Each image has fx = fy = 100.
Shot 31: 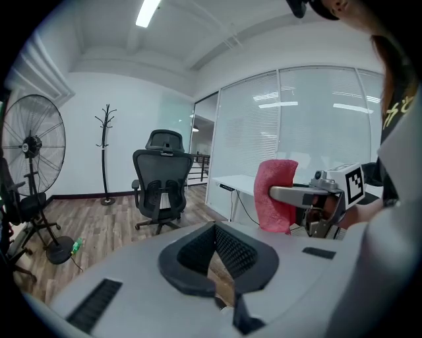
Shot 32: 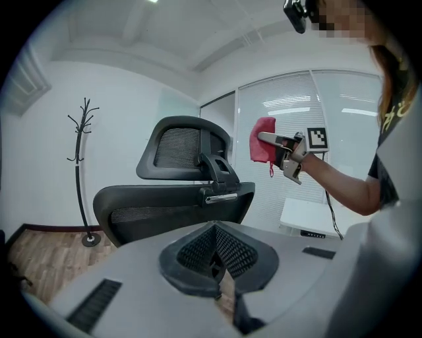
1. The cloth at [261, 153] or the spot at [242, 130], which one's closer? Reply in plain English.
Between the cloth at [261, 153] and the spot at [242, 130], the nearer to the camera turns out to be the cloth at [261, 153].
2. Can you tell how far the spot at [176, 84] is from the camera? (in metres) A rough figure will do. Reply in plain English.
Relative to the camera, the spot at [176, 84] sits at a depth of 1.6 m.
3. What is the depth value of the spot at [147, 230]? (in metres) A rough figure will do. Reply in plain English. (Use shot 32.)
The camera is separated from the spot at [147, 230] by 0.2 m.
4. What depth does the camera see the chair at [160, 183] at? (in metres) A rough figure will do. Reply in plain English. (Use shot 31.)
Seen from the camera, the chair at [160, 183] lies at a depth of 0.9 m.
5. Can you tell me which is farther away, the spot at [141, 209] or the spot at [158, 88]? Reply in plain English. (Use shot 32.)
Between the spot at [158, 88] and the spot at [141, 209], the one that lies farther from the camera is the spot at [158, 88].
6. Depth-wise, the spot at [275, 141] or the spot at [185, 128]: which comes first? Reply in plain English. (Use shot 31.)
Of the two, the spot at [275, 141] and the spot at [185, 128], the one nearest the camera is the spot at [275, 141].
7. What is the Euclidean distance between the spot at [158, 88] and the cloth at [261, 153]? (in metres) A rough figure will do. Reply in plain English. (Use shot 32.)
From the spot at [158, 88] to the cloth at [261, 153] it is 2.1 m.
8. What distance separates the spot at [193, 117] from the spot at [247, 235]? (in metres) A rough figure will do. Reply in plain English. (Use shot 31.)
The distance from the spot at [193, 117] to the spot at [247, 235] is 2.8 m.
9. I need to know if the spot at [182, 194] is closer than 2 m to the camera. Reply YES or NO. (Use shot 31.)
YES
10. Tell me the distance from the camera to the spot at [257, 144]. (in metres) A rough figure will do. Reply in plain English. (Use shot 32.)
The range from the camera to the spot at [257, 144] is 0.3 m.
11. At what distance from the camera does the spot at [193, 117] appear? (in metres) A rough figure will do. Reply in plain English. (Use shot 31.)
The spot at [193, 117] lies at roughly 2.4 m from the camera.
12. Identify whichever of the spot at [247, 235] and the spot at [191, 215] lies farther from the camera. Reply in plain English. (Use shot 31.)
Of the spot at [247, 235] and the spot at [191, 215], the one sitting further away is the spot at [191, 215].
